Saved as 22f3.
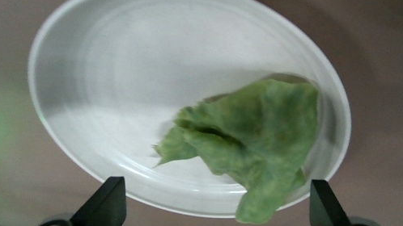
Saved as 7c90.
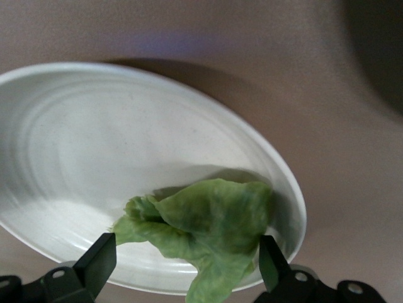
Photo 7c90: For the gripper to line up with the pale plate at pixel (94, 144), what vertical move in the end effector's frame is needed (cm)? Up 7 centimetres
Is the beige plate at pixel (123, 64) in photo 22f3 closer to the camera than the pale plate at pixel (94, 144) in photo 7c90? No
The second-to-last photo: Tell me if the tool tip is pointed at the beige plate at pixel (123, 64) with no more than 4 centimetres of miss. No
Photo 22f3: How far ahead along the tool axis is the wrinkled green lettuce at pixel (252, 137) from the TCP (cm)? 3 centimetres
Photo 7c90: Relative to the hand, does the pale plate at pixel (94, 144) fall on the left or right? Left
